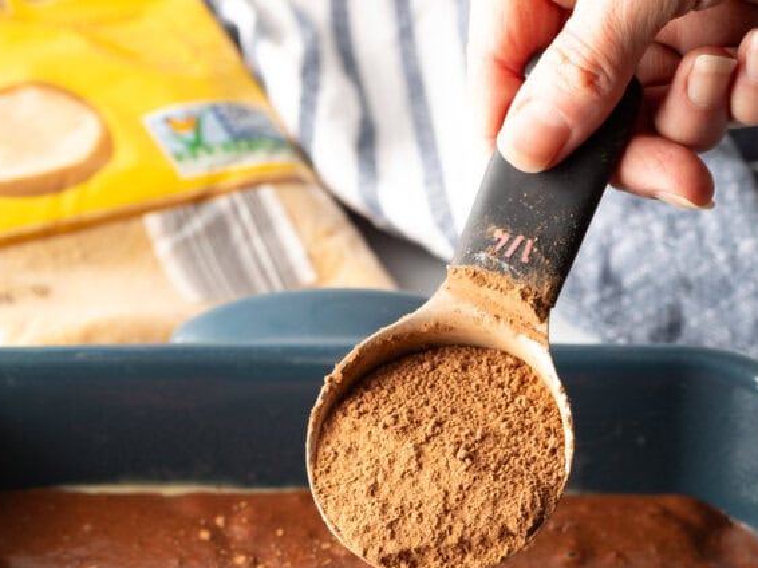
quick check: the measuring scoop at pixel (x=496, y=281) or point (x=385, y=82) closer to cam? the measuring scoop at pixel (x=496, y=281)
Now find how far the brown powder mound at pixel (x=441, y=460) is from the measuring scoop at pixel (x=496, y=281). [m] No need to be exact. 0.04 meters
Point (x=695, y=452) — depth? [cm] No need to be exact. 71 centimeters
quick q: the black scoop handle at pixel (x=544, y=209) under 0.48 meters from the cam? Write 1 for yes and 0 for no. 0
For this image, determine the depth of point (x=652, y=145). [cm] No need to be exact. 69 centimeters
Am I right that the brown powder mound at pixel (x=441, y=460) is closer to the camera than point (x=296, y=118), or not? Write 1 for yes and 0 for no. 1
